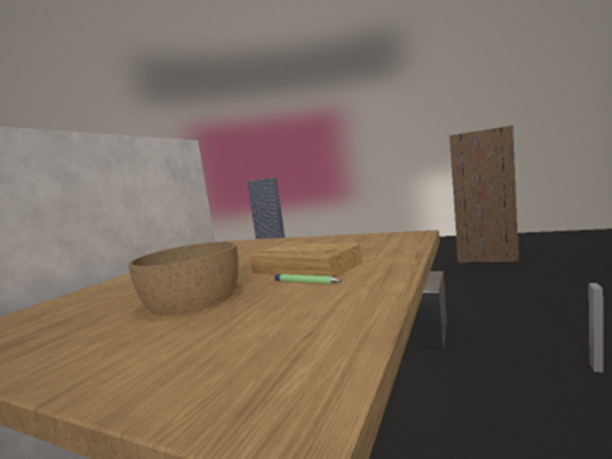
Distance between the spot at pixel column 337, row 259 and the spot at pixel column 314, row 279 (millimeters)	51 mm
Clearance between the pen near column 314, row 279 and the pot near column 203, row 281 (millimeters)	58 mm
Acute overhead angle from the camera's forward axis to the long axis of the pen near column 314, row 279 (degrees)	57 deg
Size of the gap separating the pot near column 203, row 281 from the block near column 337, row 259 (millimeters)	60 mm
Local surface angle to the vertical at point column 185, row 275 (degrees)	3 deg
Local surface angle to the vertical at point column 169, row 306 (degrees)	22 deg
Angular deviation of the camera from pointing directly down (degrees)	82 deg
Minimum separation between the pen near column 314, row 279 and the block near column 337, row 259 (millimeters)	12 mm
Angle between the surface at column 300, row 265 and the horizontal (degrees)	90 deg
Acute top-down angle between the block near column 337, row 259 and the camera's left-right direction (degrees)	37 deg
